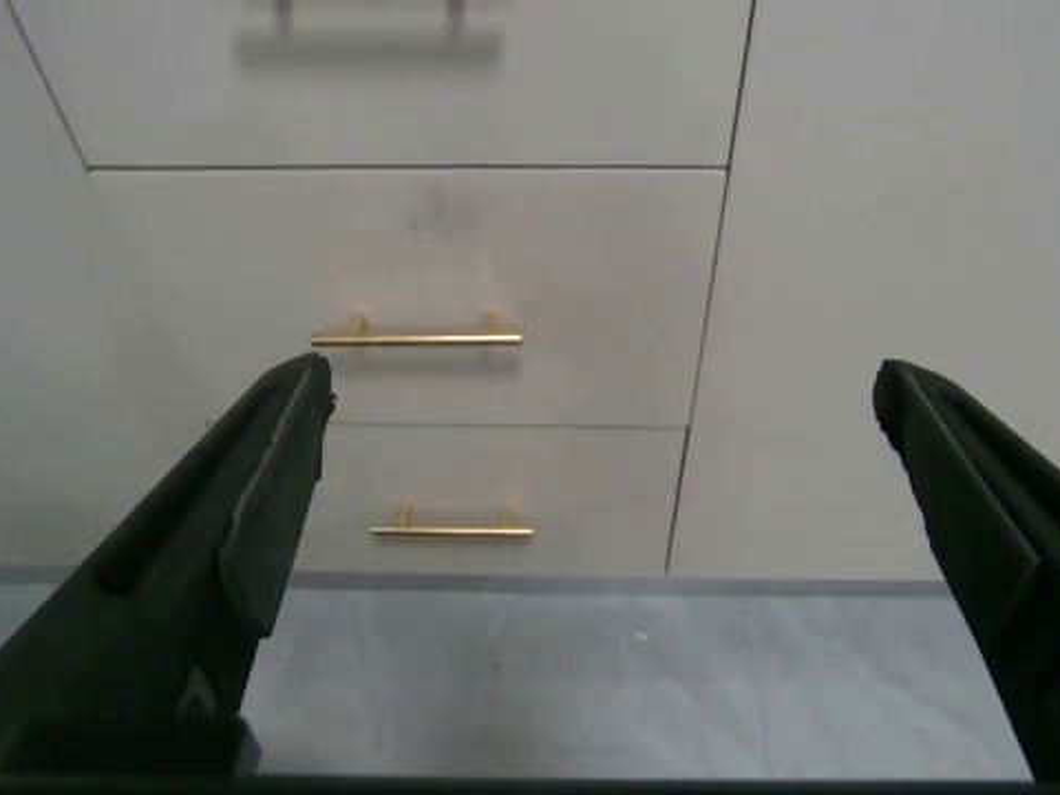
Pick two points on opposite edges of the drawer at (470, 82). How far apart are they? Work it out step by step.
True size ≈ 39.6 cm
Opposite edges: (49, 82), (738, 82)
Size in the image = 738 - 49 = 689 px
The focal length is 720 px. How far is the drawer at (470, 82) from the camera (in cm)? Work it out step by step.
Depth = focal length * true size / size in the image = 720 * 39.6 / 689 = 41.4 cm
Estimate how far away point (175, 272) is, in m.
0.507
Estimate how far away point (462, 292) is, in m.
0.513
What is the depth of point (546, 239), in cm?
48.0
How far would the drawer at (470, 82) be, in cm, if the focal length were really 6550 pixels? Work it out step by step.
Depth = focal length * true size / size in the image = 6550 * 39.6 / 689 = 376.5 cm
